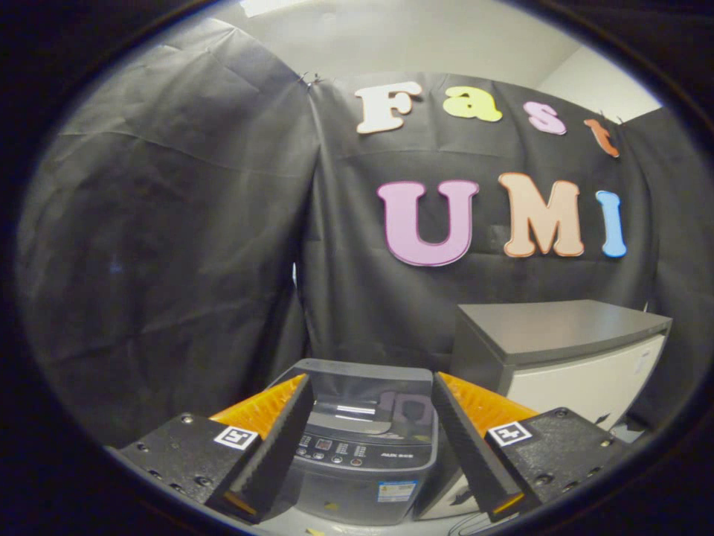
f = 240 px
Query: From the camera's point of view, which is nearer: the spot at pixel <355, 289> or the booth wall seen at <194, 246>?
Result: booth wall seen at <194, 246>
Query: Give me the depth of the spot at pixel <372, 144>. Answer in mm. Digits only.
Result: 691
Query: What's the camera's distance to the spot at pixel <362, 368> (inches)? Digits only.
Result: 22.0
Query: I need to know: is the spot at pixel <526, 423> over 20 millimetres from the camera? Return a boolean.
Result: True
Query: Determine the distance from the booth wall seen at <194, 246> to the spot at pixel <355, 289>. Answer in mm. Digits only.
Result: 499
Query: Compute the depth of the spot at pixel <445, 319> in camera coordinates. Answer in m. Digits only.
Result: 0.684
